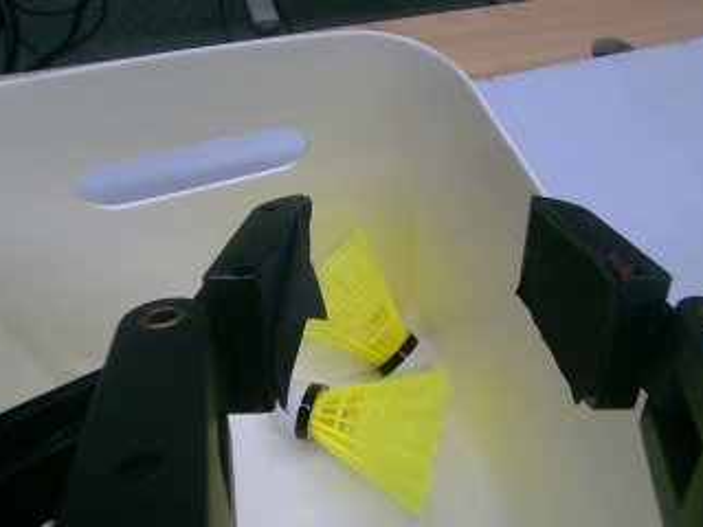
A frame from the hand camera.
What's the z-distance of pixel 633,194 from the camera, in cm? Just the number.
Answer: 32.4
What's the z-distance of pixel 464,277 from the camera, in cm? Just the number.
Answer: 19.7
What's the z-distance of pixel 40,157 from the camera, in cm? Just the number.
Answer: 15.9
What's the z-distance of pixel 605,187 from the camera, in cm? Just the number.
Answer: 32.4
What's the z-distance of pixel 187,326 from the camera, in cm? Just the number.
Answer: 7.5
